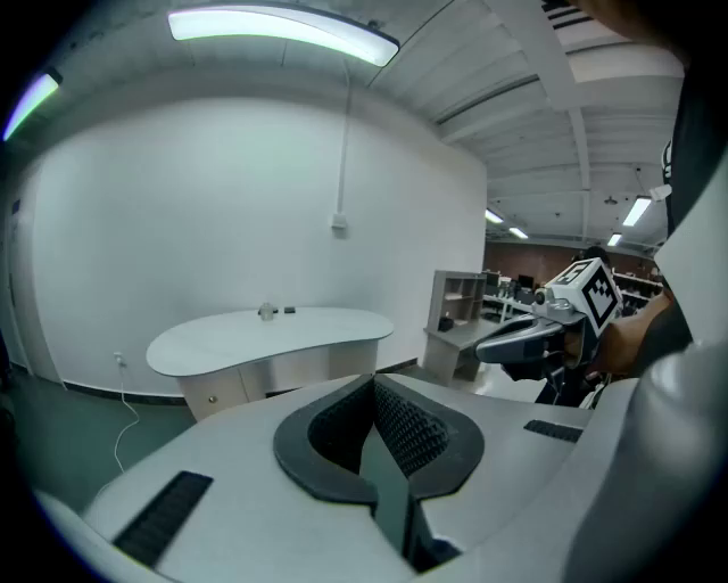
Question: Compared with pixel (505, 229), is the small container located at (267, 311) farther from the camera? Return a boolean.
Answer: False

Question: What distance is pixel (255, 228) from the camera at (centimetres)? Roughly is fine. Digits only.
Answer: 88

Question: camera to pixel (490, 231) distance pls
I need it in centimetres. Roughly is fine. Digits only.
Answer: 407

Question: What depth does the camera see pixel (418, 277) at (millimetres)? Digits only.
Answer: 1523

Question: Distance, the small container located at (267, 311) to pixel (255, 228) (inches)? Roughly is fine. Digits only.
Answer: 20

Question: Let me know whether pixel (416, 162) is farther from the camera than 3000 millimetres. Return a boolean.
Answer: False

